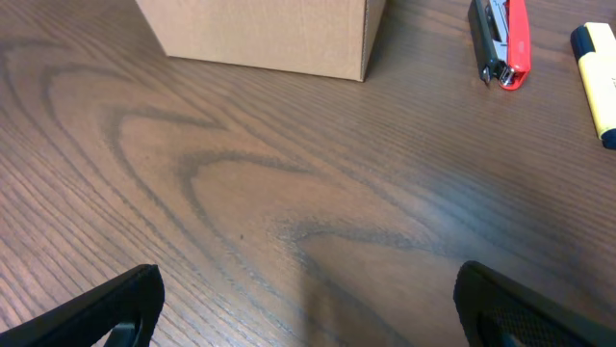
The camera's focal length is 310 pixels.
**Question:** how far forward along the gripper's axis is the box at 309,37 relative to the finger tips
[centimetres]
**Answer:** 18.1 cm

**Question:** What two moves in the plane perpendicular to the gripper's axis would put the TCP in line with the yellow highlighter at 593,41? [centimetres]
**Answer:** right 22.1 cm, up 6.3 cm

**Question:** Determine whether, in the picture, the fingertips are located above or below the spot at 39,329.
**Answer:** above

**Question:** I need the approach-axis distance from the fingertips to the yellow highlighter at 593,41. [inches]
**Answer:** 7.5 in

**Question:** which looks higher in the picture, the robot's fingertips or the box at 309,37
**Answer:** the box at 309,37

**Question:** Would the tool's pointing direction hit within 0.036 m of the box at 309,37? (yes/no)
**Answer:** no

